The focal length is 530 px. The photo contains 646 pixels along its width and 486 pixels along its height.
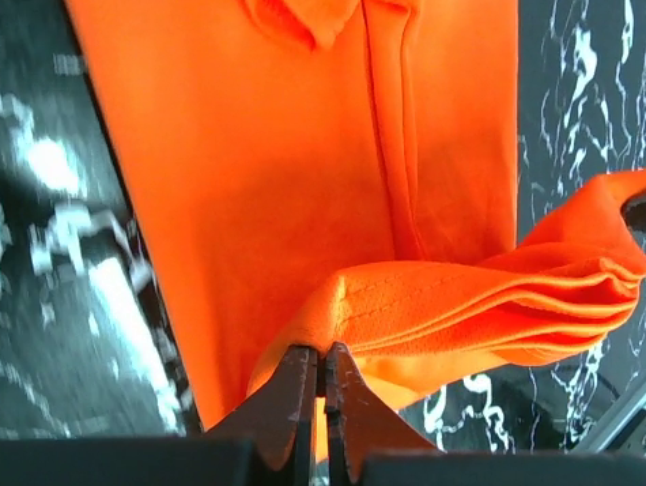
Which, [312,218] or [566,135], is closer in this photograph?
[312,218]

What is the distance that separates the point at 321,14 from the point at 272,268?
0.325 feet

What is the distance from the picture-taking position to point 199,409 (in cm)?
21.7

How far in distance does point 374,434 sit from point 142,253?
5.58 inches

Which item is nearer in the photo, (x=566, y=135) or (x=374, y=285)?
(x=374, y=285)

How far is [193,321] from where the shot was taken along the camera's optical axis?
8.08 inches

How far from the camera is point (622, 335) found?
0.483m

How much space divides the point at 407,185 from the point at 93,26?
0.142 m

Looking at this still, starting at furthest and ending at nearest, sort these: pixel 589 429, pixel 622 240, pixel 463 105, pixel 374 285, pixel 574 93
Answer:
pixel 589 429
pixel 574 93
pixel 463 105
pixel 622 240
pixel 374 285

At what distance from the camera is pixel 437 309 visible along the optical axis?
0.161m

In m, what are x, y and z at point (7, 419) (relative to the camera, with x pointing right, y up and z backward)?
(-0.109, -0.061, -0.179)

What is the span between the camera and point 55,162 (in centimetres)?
17.2

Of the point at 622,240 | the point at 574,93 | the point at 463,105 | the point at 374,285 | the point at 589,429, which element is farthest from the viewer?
the point at 589,429

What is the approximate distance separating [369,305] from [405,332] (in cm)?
1.4

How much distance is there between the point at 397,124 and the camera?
23.7 centimetres

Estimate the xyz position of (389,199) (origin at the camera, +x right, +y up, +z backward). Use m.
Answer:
(0.031, 0.020, -0.246)

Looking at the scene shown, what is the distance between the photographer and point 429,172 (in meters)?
0.256

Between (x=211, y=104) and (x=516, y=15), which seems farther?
(x=516, y=15)

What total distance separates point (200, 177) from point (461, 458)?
0.176 meters

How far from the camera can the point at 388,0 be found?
22.0 cm

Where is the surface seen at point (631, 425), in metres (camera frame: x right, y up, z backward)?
(0.333, -0.196, -0.551)

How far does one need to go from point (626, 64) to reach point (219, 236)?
32.2cm

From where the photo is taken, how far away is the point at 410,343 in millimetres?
164
